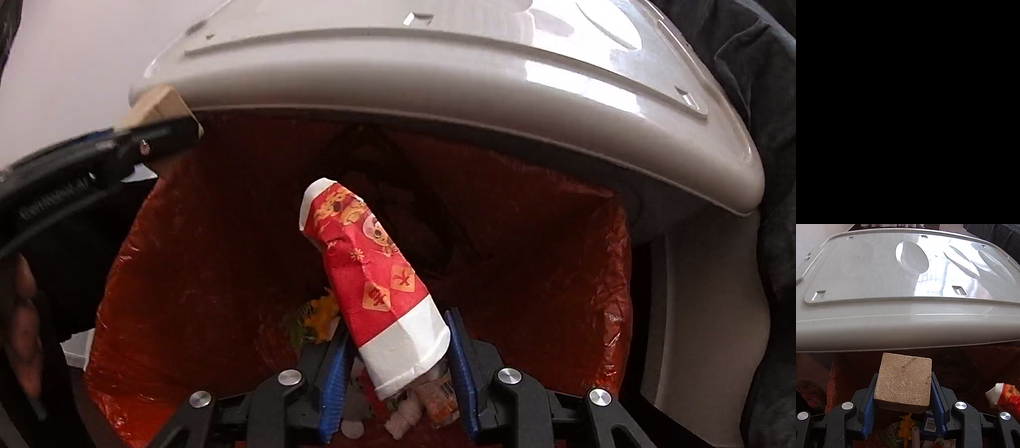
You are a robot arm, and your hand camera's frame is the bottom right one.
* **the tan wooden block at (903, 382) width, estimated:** 3.4 centimeters
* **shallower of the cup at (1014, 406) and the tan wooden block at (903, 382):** The tan wooden block
